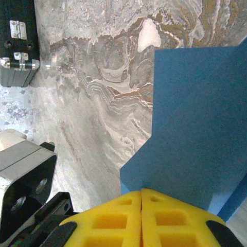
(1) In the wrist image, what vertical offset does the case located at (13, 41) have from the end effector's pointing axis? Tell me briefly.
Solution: Jog 5.4 cm up.
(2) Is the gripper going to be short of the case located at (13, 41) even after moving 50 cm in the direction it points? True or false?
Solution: false
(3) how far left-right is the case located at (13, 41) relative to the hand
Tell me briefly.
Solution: For the case located at (13, 41): 22.5 cm left.
